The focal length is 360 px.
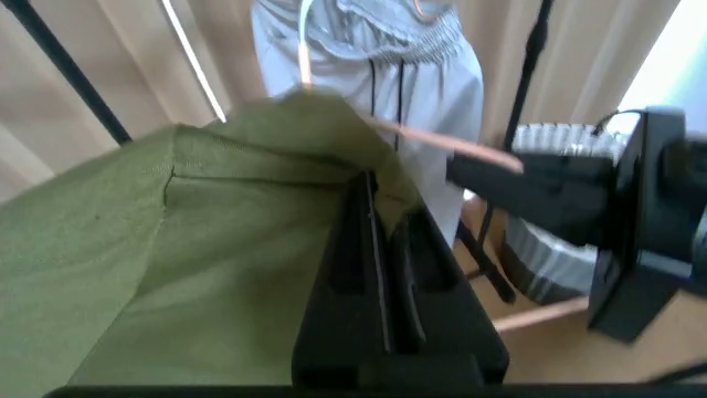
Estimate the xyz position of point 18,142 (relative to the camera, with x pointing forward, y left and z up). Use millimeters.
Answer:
(757, 691, 116)

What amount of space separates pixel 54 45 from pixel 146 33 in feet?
1.067

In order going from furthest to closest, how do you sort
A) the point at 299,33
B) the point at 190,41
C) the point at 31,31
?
the point at 190,41 > the point at 299,33 > the point at 31,31

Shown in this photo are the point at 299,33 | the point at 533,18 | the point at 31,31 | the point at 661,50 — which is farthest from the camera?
the point at 661,50

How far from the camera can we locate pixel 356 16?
19.07 inches

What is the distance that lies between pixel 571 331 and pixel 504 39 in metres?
0.857

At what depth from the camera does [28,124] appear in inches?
29.27

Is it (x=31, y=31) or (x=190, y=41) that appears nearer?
(x=31, y=31)

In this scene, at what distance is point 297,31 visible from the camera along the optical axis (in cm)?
53.4

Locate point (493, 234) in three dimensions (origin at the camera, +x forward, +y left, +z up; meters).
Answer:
(1.250, -0.494, -0.127)

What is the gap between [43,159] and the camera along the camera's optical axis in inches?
31.67

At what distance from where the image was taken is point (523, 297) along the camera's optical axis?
1.156 metres

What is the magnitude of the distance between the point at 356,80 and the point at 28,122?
2.281ft

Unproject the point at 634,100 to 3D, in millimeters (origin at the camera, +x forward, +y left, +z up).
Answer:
(1362, -1076, 369)

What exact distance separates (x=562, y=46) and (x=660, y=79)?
19.89 inches

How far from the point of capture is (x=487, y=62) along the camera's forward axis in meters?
1.006

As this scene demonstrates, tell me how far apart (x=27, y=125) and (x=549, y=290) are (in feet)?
4.386

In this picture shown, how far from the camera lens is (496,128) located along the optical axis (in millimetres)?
1217

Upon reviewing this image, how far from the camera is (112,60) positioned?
710 millimetres

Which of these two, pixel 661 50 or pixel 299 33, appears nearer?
pixel 299 33

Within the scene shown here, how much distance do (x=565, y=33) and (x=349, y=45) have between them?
2.786 ft

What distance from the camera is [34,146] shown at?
0.778 meters

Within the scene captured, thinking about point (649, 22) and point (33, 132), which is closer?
point (33, 132)
